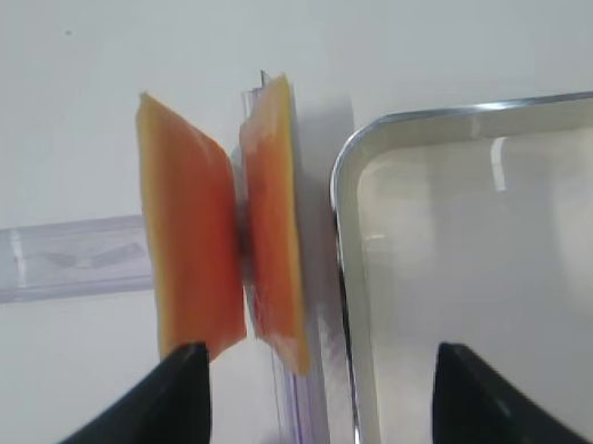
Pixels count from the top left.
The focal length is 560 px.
What lateral offset do the fingertips have to make up to be aligned with the tray at (350, 331)?
=> 0.6 inches to the right
From the tips of the fingers, how far forward along the approach axis is the tray at (350, 331)?
=> roughly 4.5 inches
